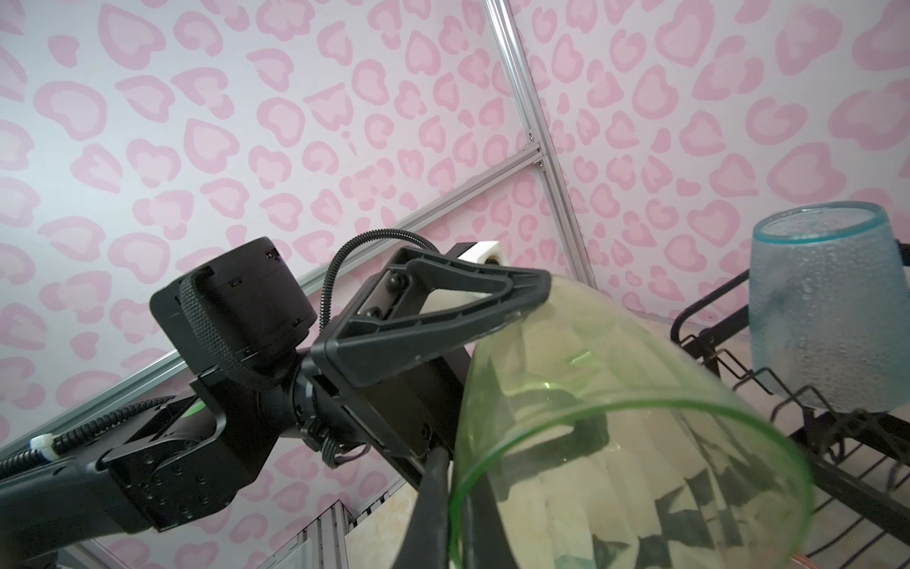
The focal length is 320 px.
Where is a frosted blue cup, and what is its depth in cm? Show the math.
Location: (829, 297)
Edges: (829, 203), (829, 403)
Size in pixels = 403 − 203 = 200 px
Actual size ≈ 12.5 cm
Distance from the camera = focal length × actual size ÷ size in pixels = 320 × 12.5 ÷ 200 = 20.0 cm
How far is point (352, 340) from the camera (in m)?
0.12
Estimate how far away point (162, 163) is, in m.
0.47
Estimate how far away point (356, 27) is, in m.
0.56
